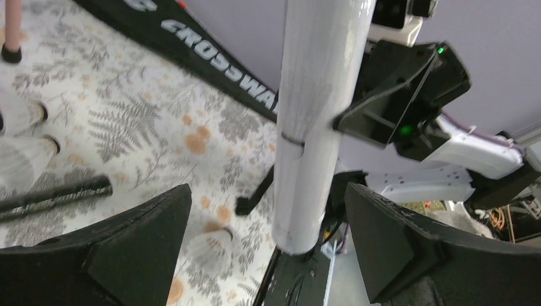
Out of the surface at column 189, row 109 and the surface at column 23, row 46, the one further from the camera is the surface at column 189, row 109.
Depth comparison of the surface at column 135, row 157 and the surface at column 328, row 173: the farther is the surface at column 135, row 157.
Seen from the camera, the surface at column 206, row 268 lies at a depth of 0.39 m.
